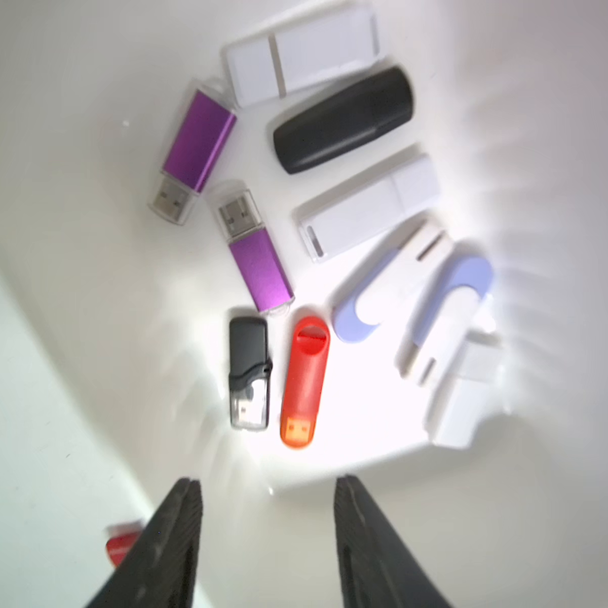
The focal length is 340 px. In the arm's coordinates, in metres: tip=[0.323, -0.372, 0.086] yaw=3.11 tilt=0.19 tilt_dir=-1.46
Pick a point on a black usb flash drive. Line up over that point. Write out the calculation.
Black usb flash drive: at (371, 106)
Spot straight below the gripper: (275, 365)
Offset right in the image ≈ 0.035 m
Offset up in the image ≈ 0.104 m
Image right, in the arm's axes = (cos(yaw), sin(yaw)) = (cos(3.11), sin(3.11)) = (-1.000, 0.032)
Image up, in the arm's axes = (-sin(yaw), cos(yaw)) = (-0.032, -1.000)
Move = offset right * image right + offset up * image up = 0.035 * (-1.000, 0.032) + 0.104 * (-0.032, -1.000) = (-0.038, -0.103) m
New position = tip + move = (0.323, -0.372) + (-0.038, -0.103) = (0.285, -0.475) m
Length of the move = sqrt((-0.038)^2 + (-0.103)^2) = 0.110 m
Lined up already (within 0.02 m)? 0.110 >= 0.02, so no
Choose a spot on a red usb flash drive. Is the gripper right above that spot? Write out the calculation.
Red usb flash drive: at (310, 336)
Spot straight below the gripper: (275, 365)
Offset right in the image ≈ 0.016 m
Offset up in the image ≈ 0.017 m
Image right, in the arm's axes = (cos(yaw), sin(yaw)) = (cos(3.11), sin(3.11)) = (-1.000, 0.032)
Image up, in the arm's axes = (-sin(yaw), cos(yaw)) = (-0.032, -1.000)
Move = offset right * image right + offset up * image up = 0.016 * (-1.000, 0.032) + 0.017 * (-0.032, -1.000) = (-0.017, -0.016) m
New position = tip + move = (0.323, -0.372) + (-0.017, -0.016) = (0.306, -0.388) m
Length of the move = sqrt((-0.017)^2 + (-0.016)^2) = 0.023 m
Lined up (within 0.02 m)? 0.023 >= 0.02, so no
